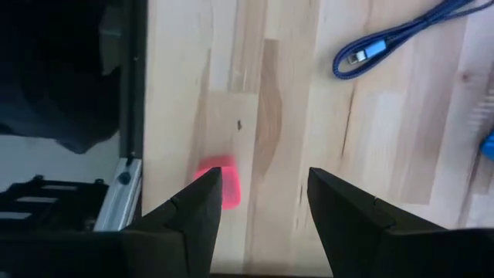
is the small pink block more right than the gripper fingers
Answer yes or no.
no
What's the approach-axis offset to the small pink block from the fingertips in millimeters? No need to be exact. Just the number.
86
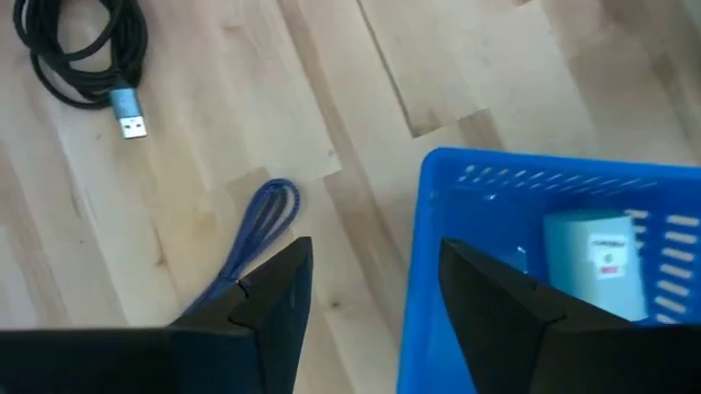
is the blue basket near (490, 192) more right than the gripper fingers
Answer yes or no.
yes
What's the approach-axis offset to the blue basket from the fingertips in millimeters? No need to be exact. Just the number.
82
